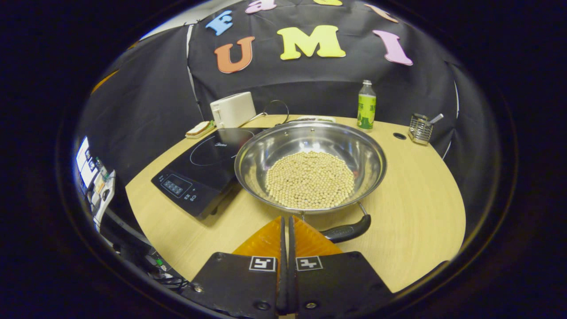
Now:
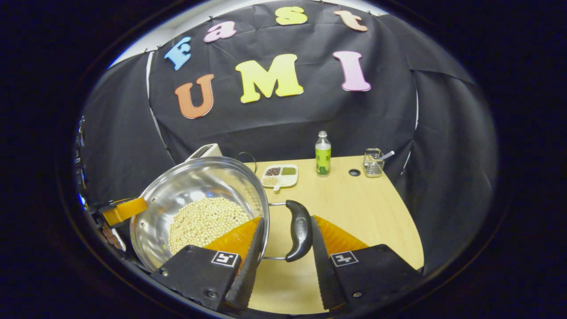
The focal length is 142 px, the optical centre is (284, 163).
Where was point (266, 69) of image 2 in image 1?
[308, 34]
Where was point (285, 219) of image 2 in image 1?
[314, 165]
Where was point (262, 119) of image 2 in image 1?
[302, 76]
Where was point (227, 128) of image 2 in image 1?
[263, 82]
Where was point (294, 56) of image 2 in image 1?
[335, 28]
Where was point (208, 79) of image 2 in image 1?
[249, 40]
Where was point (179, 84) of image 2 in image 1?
[219, 45]
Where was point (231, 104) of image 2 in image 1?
[270, 61]
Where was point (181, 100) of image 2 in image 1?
[219, 57]
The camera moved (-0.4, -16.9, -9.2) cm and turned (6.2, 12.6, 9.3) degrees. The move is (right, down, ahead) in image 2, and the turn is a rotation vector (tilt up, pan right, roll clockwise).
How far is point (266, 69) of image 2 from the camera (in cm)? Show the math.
Match in image 1: (308, 34)
Lens distortion: too large to triangulate
Depth by eye ≈ 62.4 cm
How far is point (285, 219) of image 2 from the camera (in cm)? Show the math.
Match in image 1: (314, 165)
Lens distortion: too large to triangulate
Depth by eye ≈ 42.3 cm
